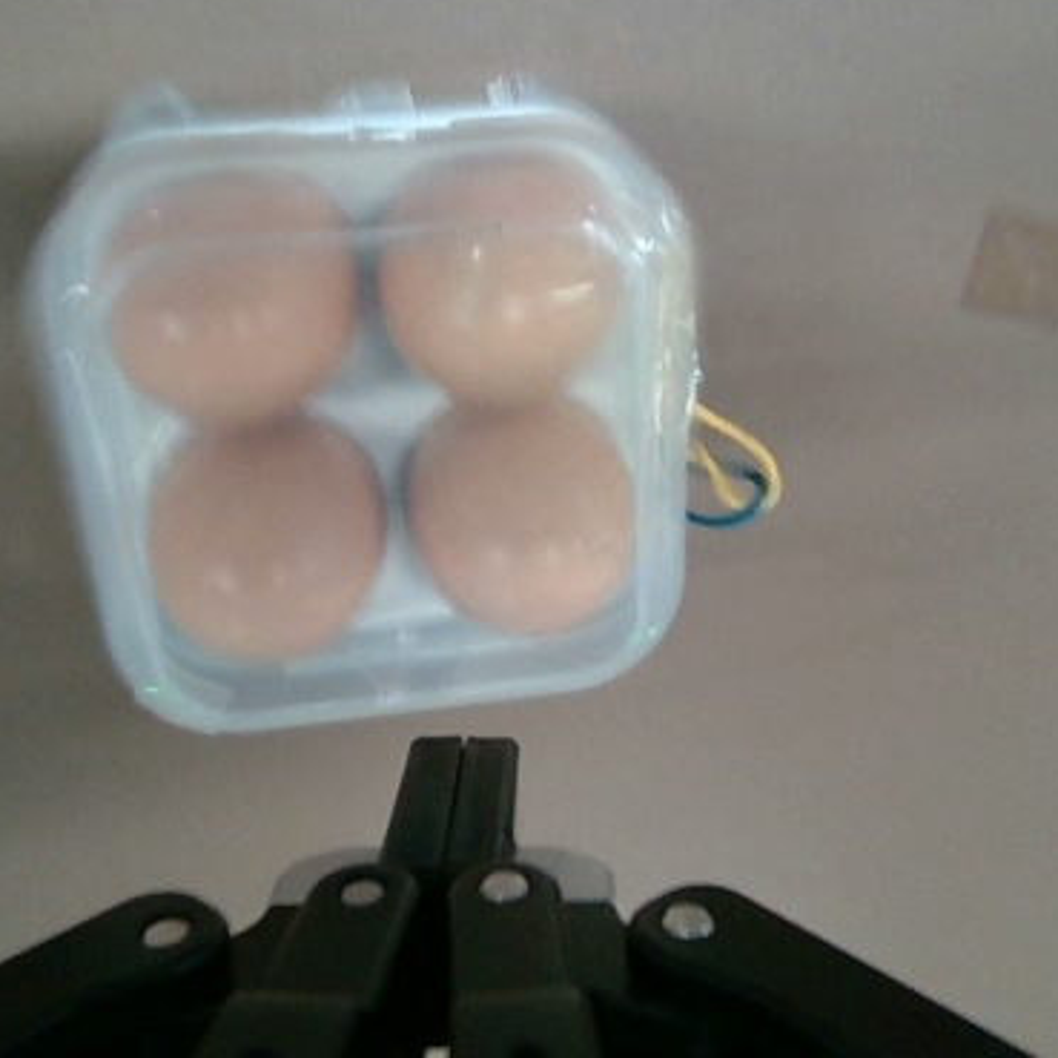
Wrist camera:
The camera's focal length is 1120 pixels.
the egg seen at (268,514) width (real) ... 42 millimetres.
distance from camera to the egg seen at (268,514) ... 188 millimetres.
